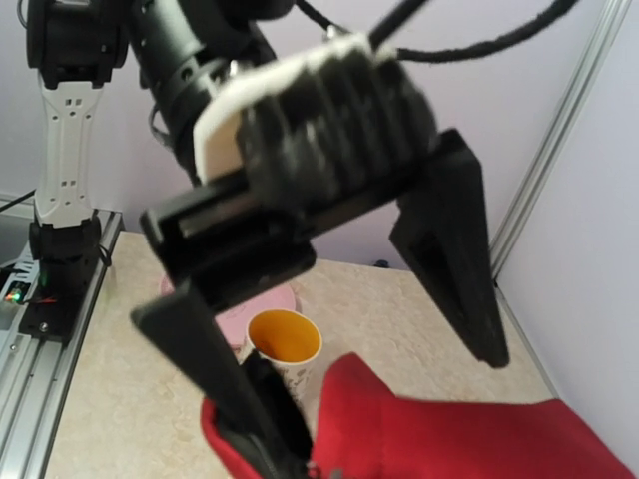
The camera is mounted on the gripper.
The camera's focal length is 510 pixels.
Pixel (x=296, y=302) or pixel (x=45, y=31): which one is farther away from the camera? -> Pixel (x=296, y=302)
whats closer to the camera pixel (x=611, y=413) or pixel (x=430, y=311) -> Pixel (x=611, y=413)
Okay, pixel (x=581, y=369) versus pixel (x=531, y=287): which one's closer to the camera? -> Pixel (x=581, y=369)
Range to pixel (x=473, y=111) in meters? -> 0.843 m
